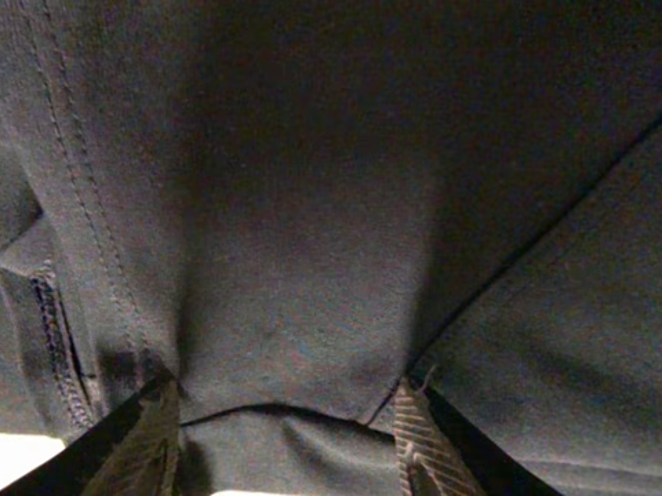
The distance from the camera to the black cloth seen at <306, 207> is 88 millimetres.
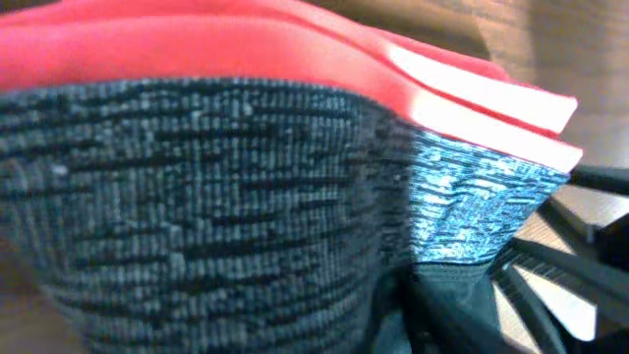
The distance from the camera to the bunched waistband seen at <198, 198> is 57 millimetres.
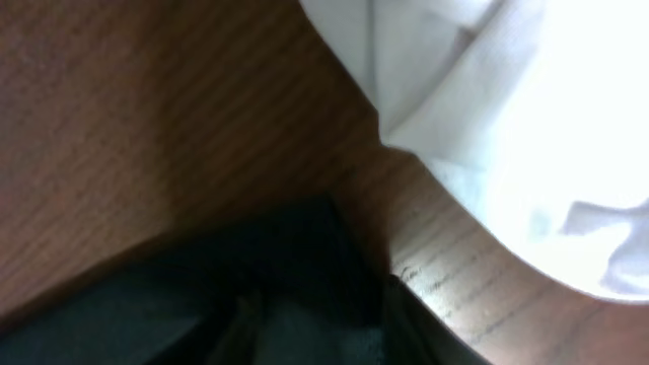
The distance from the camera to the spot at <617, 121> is 67 millimetres.
